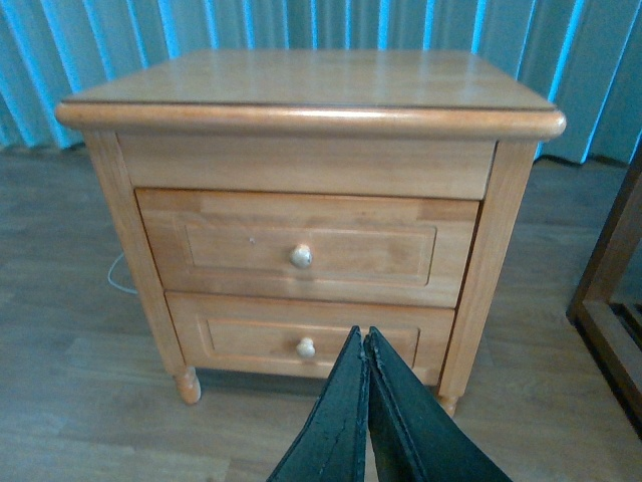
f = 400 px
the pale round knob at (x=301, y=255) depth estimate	451 mm.
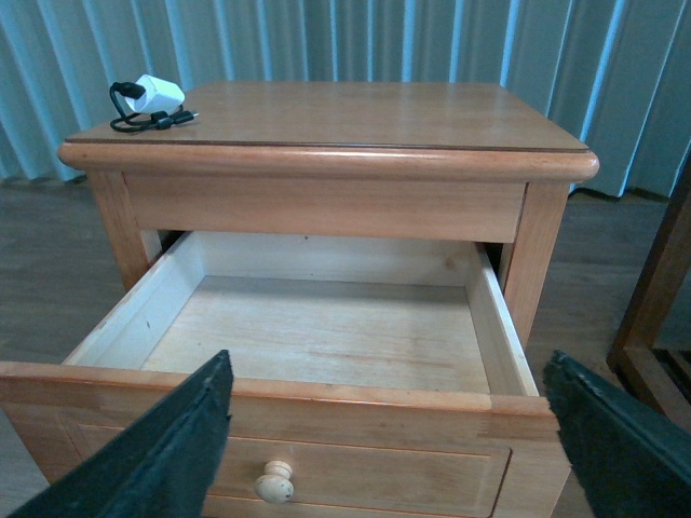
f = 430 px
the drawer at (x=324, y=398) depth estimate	253 mm.
